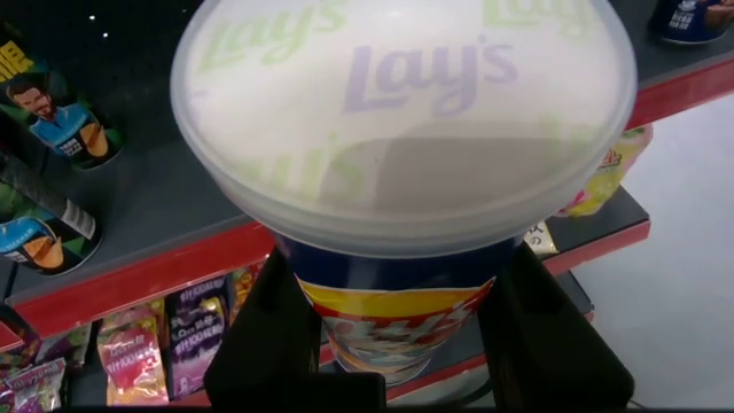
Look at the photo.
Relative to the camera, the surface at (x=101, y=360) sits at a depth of 72.7 centimetres.
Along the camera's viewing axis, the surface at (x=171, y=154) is 40.4 centimetres out.
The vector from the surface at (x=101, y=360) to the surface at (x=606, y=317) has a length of 131.6 centimetres.
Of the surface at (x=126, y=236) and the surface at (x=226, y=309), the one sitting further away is the surface at (x=226, y=309).
